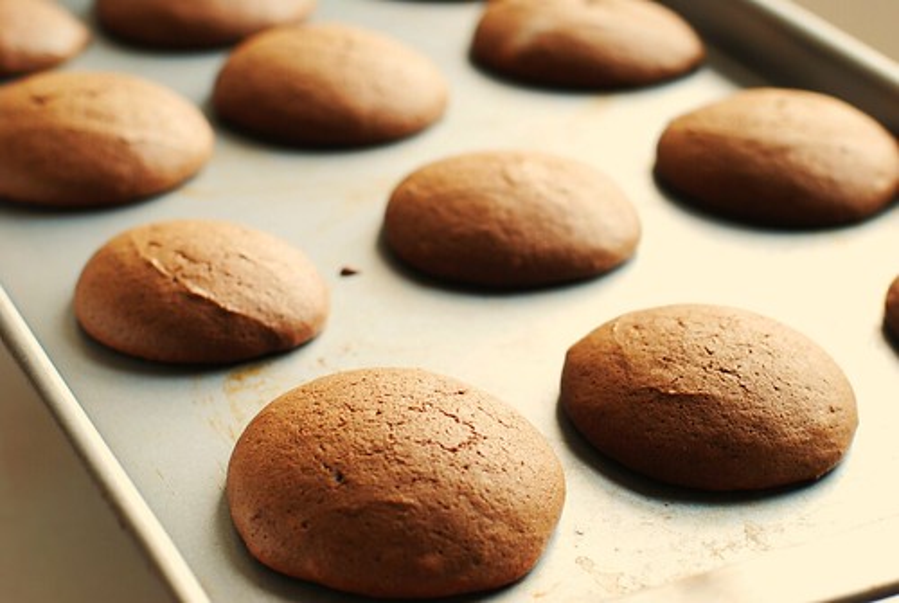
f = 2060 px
How much length does the round brown cookie @ (709,398) have?
[a] 1.5 in
[b] 2.9 in
[b] 2.9 in

Tell me the distance from the viewpoint to the round brown cookie @ (709,398).
[a] 10.7 in
[b] 5.8 in
[c] 20.0 in
[d] 3.1 in
[c] 20.0 in

